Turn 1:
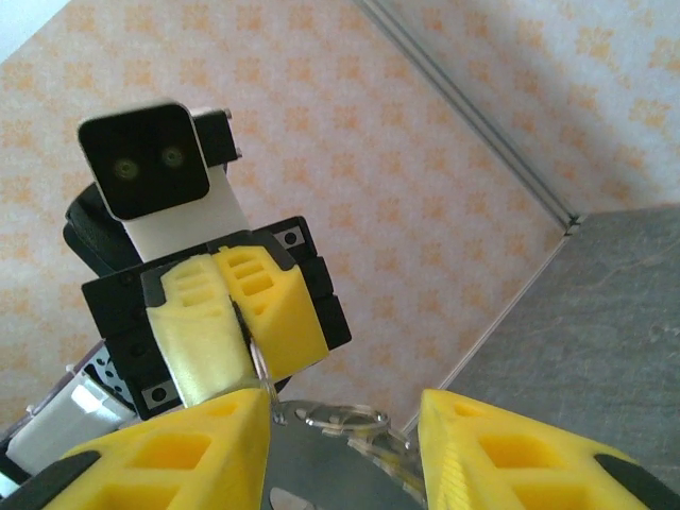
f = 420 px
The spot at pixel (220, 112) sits 18.9 centimeters from the camera.
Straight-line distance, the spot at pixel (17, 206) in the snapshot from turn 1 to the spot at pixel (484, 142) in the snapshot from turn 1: 87.0 centimeters.
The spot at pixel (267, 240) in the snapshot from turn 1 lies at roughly 17.4 centimeters from the camera.
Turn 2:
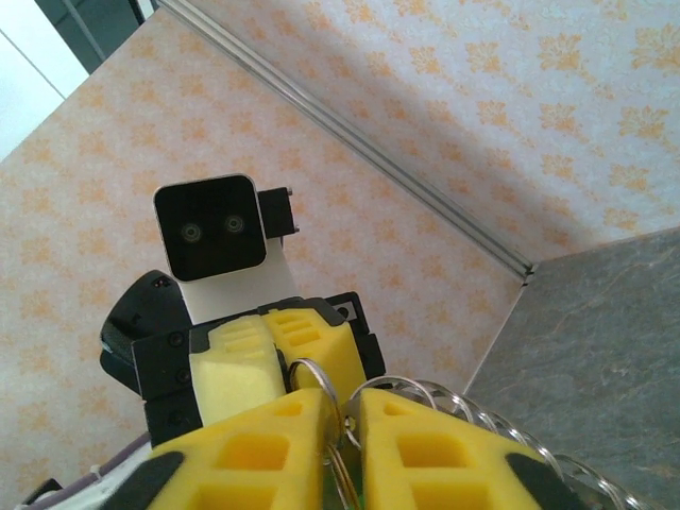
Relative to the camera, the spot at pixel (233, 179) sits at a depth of 18.1 centimeters.
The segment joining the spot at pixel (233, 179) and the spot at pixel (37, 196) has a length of 76.8 centimeters.
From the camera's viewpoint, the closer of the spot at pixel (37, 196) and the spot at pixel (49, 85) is the spot at pixel (37, 196).
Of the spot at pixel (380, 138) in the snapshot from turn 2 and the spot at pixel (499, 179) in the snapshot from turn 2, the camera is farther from the spot at pixel (380, 138) in the snapshot from turn 2.
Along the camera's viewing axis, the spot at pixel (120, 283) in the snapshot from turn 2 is 75.2 centimeters out.
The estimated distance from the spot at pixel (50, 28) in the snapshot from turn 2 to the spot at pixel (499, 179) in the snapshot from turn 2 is 230.9 centimeters.
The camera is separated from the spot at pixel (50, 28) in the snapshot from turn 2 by 198.1 centimeters.
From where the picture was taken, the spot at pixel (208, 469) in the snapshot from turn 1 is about 6.1 centimeters away.
